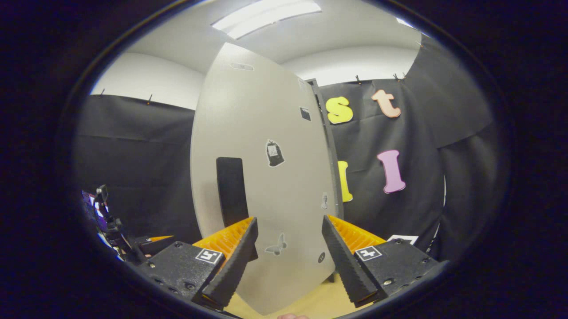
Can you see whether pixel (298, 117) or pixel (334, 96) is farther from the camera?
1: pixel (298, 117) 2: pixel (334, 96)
2
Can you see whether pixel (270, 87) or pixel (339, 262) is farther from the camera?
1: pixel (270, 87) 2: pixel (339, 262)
1
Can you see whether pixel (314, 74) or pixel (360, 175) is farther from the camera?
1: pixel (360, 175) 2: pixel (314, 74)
2
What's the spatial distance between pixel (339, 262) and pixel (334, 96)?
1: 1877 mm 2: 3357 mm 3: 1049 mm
3
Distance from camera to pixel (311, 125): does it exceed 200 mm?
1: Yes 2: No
1
